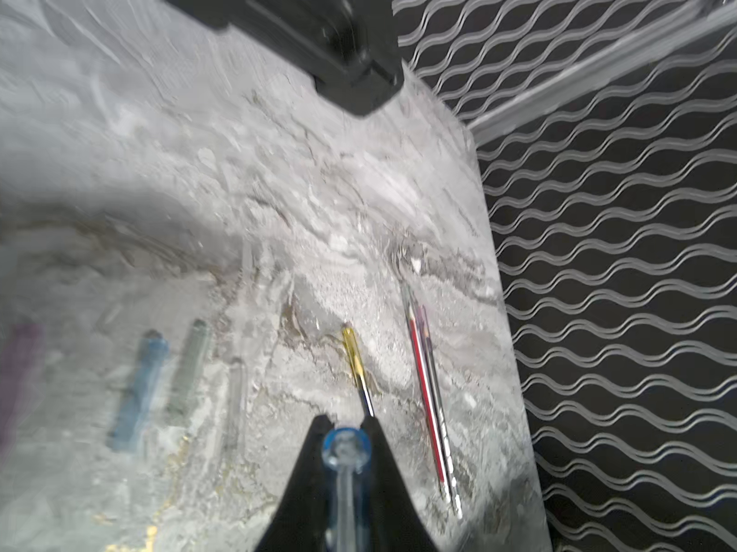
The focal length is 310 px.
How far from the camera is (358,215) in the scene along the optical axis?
0.996ft

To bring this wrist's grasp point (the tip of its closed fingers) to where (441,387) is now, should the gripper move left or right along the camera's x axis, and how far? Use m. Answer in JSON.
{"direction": "right", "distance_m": 0.086}

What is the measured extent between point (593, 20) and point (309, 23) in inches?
19.92

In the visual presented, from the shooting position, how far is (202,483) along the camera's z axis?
0.159m

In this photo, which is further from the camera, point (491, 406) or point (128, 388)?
point (491, 406)

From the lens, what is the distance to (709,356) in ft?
1.478

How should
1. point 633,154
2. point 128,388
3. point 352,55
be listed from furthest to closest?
1. point 633,154
2. point 352,55
3. point 128,388

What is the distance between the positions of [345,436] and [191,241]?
14.7 centimetres

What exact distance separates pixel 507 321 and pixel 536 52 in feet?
1.480

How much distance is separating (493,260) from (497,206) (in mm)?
141

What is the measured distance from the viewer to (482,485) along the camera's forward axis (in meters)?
0.385

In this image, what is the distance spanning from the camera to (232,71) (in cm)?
22.0

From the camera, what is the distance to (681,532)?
1.484 ft

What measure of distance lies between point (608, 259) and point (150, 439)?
25.16 inches

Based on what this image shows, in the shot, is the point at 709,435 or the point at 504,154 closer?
the point at 709,435

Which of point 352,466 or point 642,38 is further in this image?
point 642,38

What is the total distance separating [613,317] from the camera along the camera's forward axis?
52.2 cm

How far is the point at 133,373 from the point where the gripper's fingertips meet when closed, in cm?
11.7

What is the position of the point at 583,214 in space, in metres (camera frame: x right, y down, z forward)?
(0.376, -0.103, 0.566)

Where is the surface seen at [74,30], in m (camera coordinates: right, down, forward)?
(-0.155, -0.121, 0.147)

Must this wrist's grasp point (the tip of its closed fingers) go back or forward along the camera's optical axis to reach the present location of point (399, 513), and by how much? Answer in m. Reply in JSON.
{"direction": "back", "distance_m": 0.035}

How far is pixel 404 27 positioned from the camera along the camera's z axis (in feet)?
1.519

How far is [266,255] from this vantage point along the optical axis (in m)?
0.213

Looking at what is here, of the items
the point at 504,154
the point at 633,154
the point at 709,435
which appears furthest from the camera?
the point at 504,154

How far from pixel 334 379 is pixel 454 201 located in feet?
1.196

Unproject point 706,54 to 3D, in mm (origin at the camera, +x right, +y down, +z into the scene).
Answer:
(509, -315, 487)

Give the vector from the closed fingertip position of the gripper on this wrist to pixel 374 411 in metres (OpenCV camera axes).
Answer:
(0.010, 0.061, 0.171)
